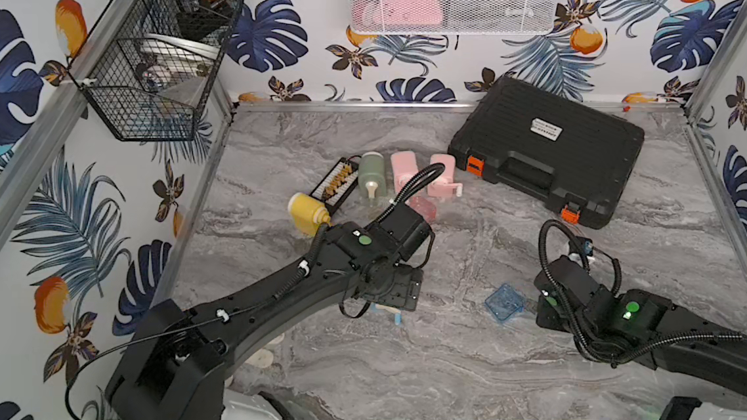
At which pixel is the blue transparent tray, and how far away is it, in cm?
(503, 301), 92.1 cm
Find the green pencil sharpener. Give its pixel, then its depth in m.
(373, 183), 1.019 m
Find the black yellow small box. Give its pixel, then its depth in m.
(338, 184), 1.073 m
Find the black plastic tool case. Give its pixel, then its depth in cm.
(593, 159), 104.9 cm
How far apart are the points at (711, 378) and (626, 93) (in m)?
0.883
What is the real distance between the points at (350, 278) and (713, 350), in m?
0.400
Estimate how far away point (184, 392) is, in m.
0.415
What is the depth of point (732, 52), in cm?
109.2
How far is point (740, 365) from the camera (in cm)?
49.9
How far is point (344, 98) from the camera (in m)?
1.284
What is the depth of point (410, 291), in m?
0.776
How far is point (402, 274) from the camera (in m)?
0.765
